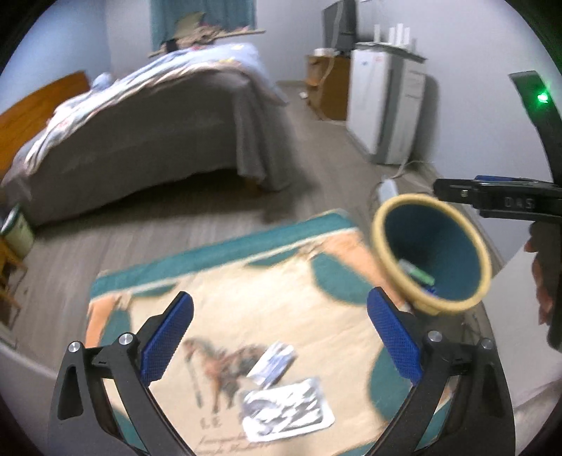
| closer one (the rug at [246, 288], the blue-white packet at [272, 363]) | the blue-white packet |
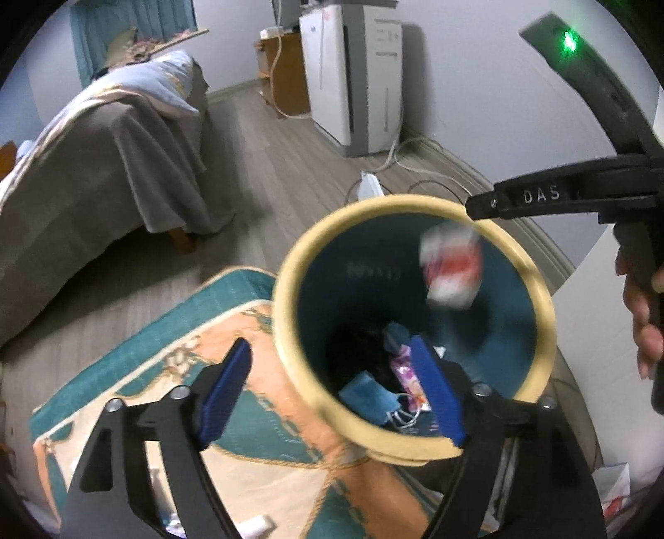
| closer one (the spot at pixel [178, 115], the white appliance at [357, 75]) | the spot at pixel [178, 115] |
